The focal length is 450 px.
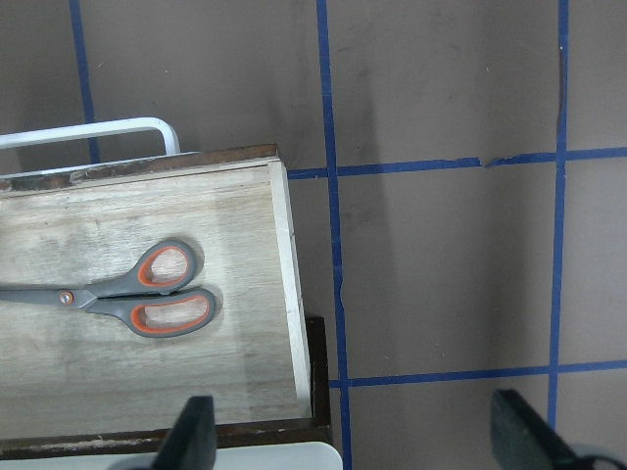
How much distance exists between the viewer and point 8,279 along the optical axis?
1.235 feet

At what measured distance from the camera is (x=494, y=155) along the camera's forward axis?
0.472m

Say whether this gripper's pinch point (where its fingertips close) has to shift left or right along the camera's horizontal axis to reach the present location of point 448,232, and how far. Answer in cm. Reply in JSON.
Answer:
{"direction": "right", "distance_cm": 12.8}

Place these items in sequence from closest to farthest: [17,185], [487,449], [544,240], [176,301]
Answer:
[17,185] → [176,301] → [544,240] → [487,449]

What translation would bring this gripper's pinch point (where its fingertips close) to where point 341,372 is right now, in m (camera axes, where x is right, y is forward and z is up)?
(0.014, 0.354, -0.100)

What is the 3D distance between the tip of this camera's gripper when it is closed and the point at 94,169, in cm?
24.1

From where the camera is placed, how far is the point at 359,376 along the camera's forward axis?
515mm

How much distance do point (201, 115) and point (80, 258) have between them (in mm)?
185

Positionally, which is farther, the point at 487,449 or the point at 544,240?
the point at 487,449

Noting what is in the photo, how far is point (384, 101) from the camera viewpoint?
46.2 centimetres

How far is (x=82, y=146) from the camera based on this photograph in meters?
0.470

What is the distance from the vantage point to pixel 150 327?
1.241 ft

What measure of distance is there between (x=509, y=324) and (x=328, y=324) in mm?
202

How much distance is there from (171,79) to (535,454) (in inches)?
17.80

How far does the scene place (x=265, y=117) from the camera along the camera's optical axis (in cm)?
46.5

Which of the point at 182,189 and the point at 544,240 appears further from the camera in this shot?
the point at 544,240

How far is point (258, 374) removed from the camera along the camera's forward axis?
38.1 cm

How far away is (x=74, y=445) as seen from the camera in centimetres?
30.0

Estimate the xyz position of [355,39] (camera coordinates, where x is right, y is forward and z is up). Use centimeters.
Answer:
(3.6, 45.2, 19.2)

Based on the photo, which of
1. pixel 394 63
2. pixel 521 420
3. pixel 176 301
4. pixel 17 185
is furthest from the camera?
pixel 394 63

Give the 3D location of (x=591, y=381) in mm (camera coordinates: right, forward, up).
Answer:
(312, 517, -171)

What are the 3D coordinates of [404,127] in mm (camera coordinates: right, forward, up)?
(87, 467, 108)

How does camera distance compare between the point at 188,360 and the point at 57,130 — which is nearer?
the point at 57,130

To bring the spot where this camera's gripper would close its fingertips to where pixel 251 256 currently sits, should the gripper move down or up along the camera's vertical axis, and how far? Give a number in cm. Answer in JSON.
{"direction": "up", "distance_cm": 4.0}

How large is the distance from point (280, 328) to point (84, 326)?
165 mm

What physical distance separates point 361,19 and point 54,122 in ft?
1.086

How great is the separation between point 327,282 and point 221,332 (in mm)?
151
